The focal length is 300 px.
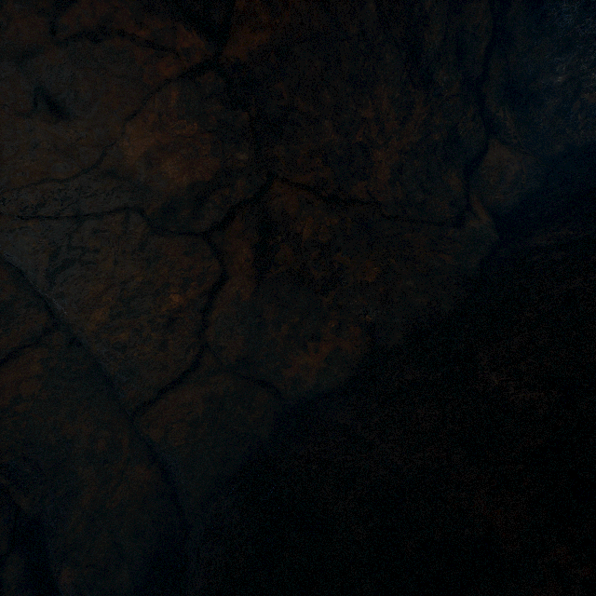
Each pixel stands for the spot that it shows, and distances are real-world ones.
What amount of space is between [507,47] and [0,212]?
757 centimetres

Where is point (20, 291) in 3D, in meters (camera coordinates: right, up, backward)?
(-2.97, 0.06, -3.19)

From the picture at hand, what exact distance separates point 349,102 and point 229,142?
72.2 inches

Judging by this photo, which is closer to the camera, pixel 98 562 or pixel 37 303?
pixel 98 562

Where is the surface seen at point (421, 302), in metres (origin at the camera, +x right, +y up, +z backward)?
(1.42, -0.05, -3.42)

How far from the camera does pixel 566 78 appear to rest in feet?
16.9

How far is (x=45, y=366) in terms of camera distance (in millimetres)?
3168

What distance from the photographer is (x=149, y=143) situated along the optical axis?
3396mm

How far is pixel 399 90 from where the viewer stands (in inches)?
175

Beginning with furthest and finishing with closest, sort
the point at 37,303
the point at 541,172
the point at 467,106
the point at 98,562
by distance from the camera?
the point at 541,172
the point at 467,106
the point at 37,303
the point at 98,562

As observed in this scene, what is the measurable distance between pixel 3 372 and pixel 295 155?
13.3ft

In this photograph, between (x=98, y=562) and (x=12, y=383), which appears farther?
(x=12, y=383)

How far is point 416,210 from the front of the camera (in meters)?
4.54

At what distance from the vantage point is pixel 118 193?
3230 mm

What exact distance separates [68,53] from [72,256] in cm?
191

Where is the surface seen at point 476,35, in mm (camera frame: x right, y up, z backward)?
(2796, 4110, -4672)

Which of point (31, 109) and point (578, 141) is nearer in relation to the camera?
point (31, 109)

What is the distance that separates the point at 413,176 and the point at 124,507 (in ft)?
18.4

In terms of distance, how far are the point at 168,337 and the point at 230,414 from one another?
110cm

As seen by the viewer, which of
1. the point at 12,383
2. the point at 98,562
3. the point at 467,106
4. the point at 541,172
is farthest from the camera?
the point at 541,172

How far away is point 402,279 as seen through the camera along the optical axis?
3.52 m

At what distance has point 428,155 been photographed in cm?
486

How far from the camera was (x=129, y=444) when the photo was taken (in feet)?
10.1
